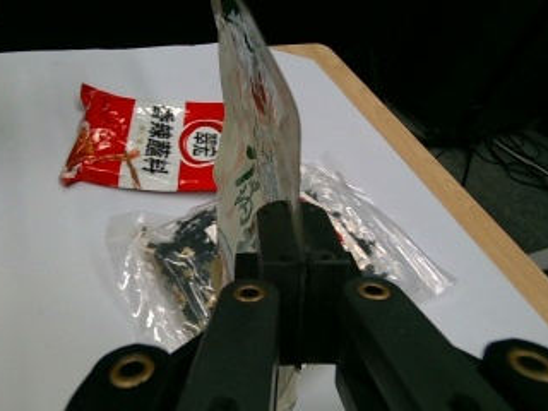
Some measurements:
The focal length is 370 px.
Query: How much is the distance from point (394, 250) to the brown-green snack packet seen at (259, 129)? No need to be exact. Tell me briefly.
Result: Roughly 11 inches.
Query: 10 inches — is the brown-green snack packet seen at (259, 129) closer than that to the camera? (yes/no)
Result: Yes
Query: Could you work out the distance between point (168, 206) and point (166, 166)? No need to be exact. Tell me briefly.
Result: About 2 inches, straight-line.
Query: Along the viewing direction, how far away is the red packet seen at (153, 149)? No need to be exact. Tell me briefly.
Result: Roughly 16 inches from the viewpoint.
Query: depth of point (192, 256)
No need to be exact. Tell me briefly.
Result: 12 inches.
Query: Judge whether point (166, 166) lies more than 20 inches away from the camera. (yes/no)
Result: No
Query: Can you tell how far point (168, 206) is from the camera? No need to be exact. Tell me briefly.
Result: That's 14 inches.
